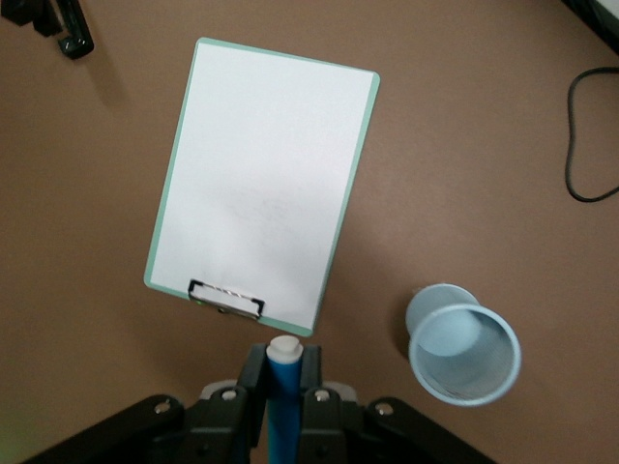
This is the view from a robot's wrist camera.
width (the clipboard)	22.1 centimetres.
